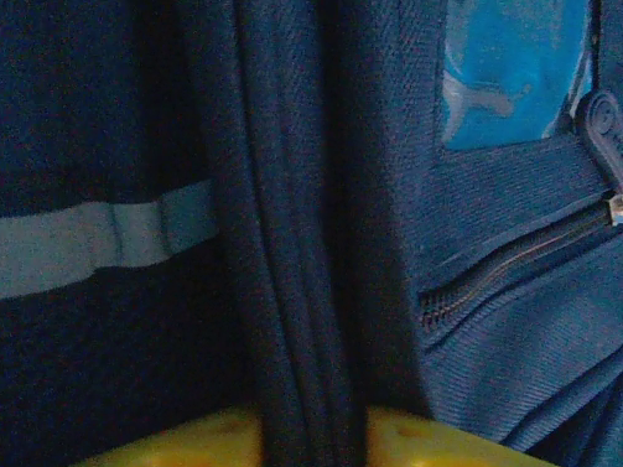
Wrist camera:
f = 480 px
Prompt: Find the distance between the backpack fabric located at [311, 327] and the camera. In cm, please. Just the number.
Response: 7.3

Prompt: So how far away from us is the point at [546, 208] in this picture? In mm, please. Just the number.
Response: 114

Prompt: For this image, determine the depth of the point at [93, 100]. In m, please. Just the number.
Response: 0.066

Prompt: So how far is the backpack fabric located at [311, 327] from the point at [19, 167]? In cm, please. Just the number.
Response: 4.5

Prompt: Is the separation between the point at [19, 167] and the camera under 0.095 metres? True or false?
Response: True.

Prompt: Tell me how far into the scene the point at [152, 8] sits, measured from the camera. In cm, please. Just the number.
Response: 6.9

